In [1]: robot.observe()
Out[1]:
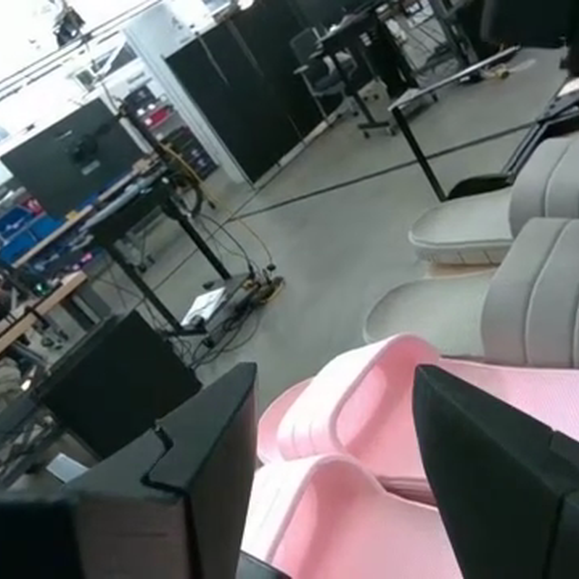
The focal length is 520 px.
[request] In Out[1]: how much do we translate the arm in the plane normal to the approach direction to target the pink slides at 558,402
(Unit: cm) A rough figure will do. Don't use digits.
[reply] Right twelve centimetres; down eight centimetres.
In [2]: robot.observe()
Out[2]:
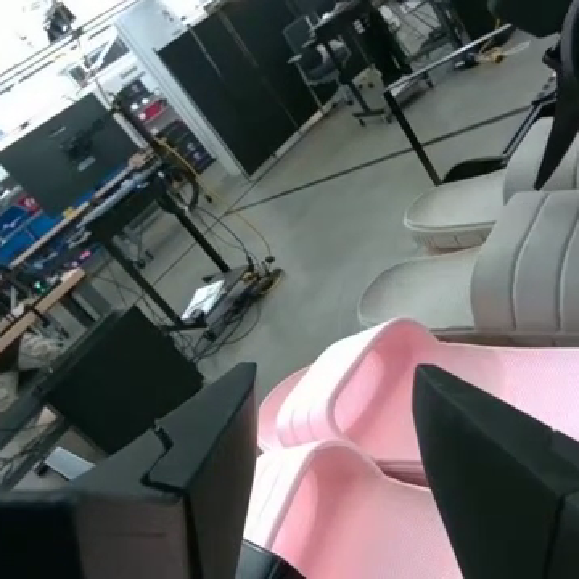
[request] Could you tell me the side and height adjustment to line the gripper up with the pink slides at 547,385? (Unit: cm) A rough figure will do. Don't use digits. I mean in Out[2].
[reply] Right twelve centimetres; down seven centimetres.
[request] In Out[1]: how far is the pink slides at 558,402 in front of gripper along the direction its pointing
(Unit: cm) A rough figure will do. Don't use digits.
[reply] Thirteen centimetres.
